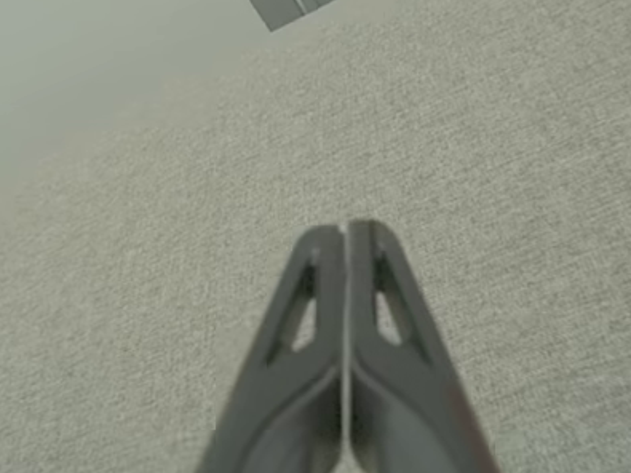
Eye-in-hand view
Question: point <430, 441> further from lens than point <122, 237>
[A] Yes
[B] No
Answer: B

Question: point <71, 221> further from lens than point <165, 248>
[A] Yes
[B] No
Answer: A

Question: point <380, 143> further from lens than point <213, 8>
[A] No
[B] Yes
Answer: A

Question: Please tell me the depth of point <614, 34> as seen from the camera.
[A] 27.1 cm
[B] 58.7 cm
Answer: A

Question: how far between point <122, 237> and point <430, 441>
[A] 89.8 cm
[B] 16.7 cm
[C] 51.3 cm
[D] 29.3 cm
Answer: D

